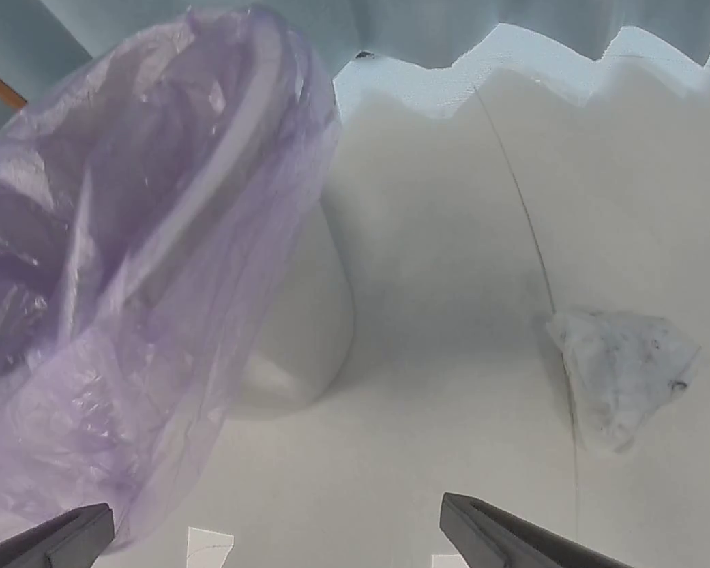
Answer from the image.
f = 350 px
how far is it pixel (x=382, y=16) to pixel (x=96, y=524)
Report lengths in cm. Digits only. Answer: 51
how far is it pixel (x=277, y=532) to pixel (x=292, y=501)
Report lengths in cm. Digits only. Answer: 3
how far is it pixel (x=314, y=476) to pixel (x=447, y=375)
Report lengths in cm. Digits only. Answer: 14
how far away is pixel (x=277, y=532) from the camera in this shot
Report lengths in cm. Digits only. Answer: 23
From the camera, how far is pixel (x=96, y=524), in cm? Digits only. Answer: 6
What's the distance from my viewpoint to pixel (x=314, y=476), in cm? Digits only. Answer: 26
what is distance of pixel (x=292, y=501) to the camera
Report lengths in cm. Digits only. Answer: 25
